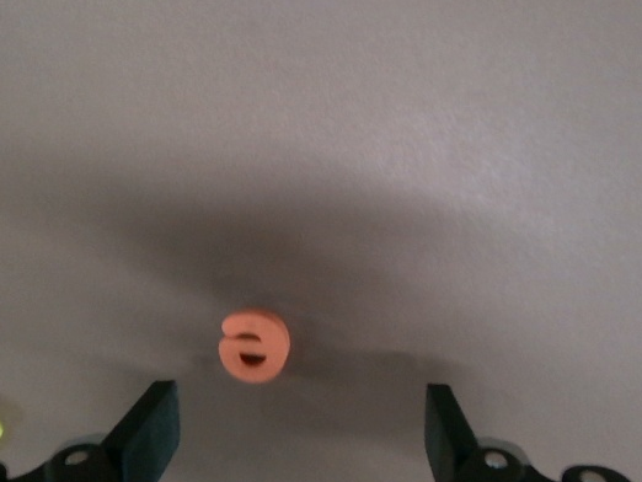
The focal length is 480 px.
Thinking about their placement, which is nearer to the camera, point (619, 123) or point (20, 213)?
point (619, 123)

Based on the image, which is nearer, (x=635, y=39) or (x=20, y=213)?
(x=635, y=39)

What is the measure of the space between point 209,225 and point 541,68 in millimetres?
132

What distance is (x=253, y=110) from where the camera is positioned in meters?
0.174

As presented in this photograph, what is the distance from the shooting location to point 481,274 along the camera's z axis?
171 millimetres

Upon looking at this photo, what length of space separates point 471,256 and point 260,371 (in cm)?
8.8

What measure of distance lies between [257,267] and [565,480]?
4.62 inches

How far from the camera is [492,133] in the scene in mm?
166

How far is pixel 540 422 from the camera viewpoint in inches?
6.86

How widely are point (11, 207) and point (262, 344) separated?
4.42 inches

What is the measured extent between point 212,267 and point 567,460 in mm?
151

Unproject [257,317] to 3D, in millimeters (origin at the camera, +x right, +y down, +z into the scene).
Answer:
(-23, 28, 176)

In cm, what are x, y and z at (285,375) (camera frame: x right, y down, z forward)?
(-1.3, 5.1, 18.3)

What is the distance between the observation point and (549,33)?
6.29 inches

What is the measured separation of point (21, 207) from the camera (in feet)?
0.615

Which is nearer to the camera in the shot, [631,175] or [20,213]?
[631,175]

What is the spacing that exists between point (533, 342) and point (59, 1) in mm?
217

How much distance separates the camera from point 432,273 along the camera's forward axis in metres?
0.173

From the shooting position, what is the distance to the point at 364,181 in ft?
0.565

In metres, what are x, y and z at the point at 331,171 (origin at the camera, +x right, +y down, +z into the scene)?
(0.004, -0.025, 0.173)

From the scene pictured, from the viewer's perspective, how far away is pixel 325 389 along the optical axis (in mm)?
182
